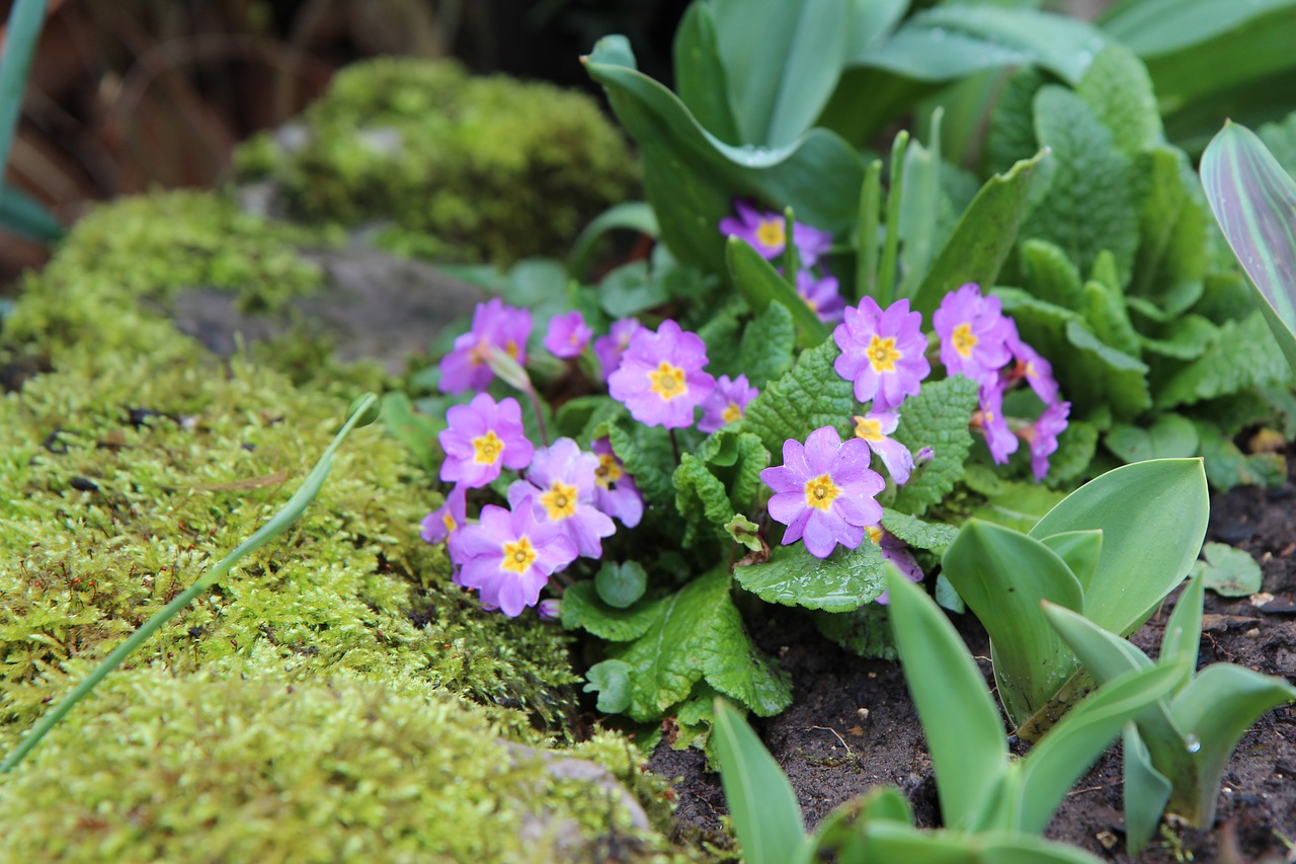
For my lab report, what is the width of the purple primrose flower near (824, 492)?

around 29 mm

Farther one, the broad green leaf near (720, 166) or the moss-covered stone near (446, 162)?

the moss-covered stone

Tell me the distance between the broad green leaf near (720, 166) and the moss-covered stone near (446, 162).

around 199 mm

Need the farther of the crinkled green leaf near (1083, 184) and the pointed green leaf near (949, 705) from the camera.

the crinkled green leaf

